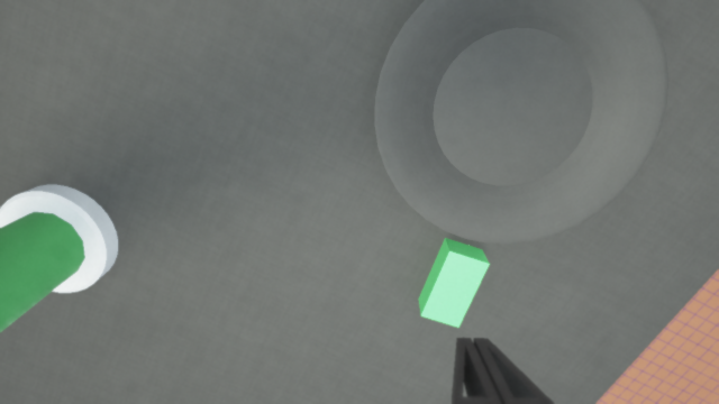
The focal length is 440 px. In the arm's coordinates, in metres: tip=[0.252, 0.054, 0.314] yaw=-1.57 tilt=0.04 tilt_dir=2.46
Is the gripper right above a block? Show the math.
Block: pixel (453, 282)
Spot straight below the gripper: (406, 132)
Gap right in the image: about 0.041 m
Gap up in the image: about -0.114 m
Image right, in the arm's axes = (cos(yaw), sin(yaw)) = (cos(-1.57), sin(-1.57)) = (0.001, -1.000)
Image up, in the arm's axes = (-sin(yaw), cos(yaw)) = (1.000, 0.001)
Move = gap right * image right + gap up * image up = 0.041 * (0.001, -1.000) + (-0.114) * (1.000, 0.001) = (-0.114, -0.041) m
Target = tip + move = (0.252, 0.054) + (-0.114, -0.041) = (0.138, 0.013) m
Length of the move = sqrt((-0.114)^2 + (-0.041)^2) = 0.121 m
Lined up (within 0.02 m)? 0.121 >= 0.02, so no
